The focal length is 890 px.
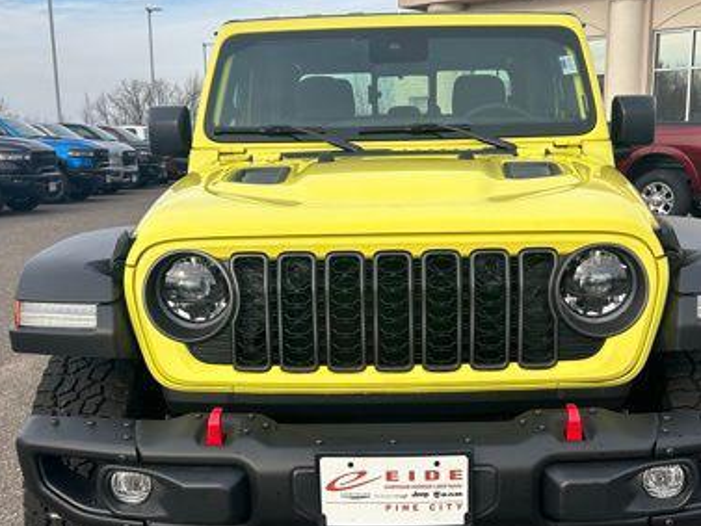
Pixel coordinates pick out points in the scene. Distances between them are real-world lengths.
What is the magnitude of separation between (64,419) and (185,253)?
535 millimetres

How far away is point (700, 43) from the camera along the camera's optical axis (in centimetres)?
2068

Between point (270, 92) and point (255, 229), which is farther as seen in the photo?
point (270, 92)

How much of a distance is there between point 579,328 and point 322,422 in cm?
70

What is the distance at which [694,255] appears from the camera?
2.30 meters

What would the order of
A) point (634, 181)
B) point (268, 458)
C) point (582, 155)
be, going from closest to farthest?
1. point (268, 458)
2. point (582, 155)
3. point (634, 181)

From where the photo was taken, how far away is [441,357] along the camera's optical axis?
220cm

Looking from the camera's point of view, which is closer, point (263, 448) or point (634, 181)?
point (263, 448)

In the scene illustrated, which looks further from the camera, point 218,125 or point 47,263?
point 218,125

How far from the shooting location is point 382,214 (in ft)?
7.19

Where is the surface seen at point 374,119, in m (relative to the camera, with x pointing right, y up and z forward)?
(0.09, 0.54, 3.43)

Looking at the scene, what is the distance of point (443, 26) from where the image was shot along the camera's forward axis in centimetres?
359

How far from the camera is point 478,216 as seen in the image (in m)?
2.16

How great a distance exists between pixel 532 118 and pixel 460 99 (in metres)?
0.29

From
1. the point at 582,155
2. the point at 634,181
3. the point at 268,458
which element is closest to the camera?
the point at 268,458

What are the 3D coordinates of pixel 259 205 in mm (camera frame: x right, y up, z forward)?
(-235, 147, 2330)

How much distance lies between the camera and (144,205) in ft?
56.6

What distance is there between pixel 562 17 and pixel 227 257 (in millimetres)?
2148

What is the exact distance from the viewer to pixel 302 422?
232 cm

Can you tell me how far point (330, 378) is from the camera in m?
2.21

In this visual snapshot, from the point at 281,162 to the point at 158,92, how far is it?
61.4 metres

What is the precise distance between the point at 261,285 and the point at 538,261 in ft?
2.24

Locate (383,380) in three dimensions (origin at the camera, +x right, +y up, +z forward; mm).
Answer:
(83, -291, 2192)
